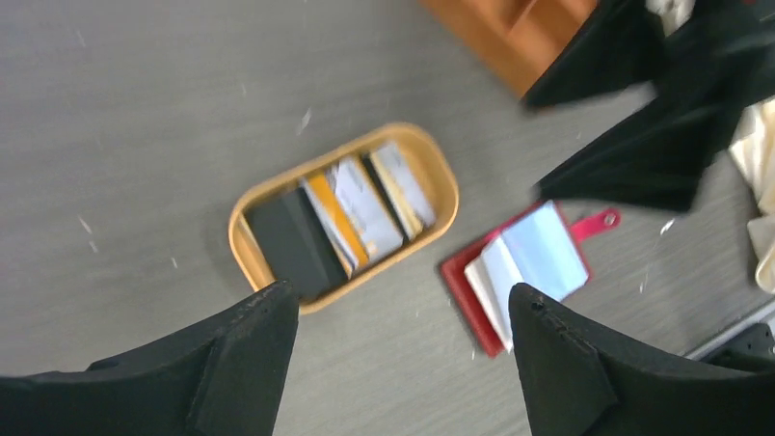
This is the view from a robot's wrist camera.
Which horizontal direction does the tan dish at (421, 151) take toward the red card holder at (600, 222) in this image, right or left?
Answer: right
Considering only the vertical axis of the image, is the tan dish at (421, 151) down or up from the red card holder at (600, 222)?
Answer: up
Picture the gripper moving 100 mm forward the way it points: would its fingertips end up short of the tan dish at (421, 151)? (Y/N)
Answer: Y
